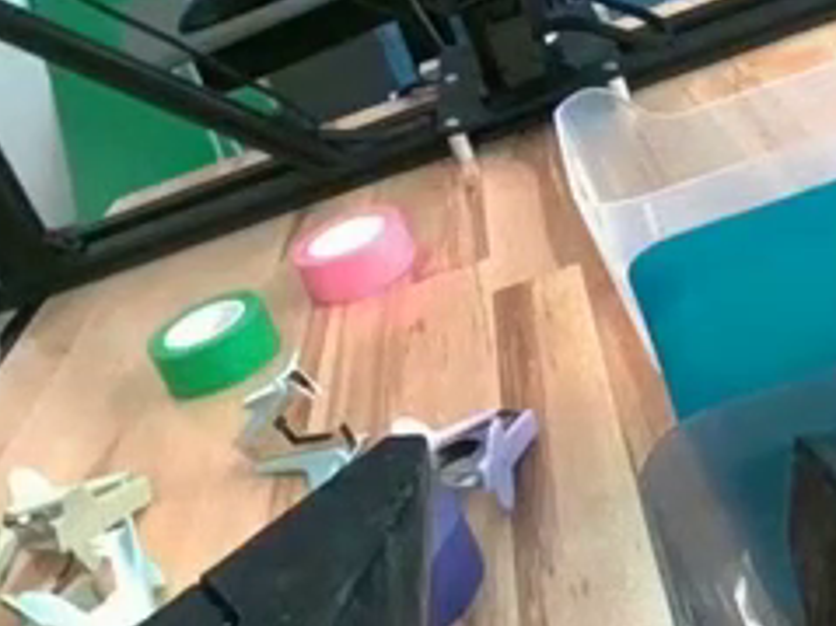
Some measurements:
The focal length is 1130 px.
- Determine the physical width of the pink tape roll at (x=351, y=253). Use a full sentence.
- The width across the pink tape roll at (x=351, y=253) works out to 0.059m.
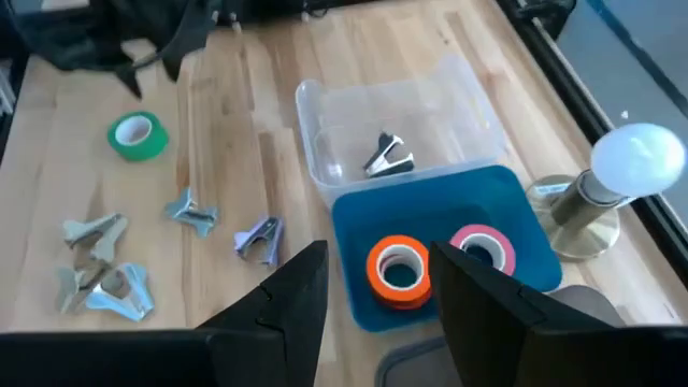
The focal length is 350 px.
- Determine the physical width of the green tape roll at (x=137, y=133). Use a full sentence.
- The width across the green tape roll at (x=137, y=133) works out to 0.059m.
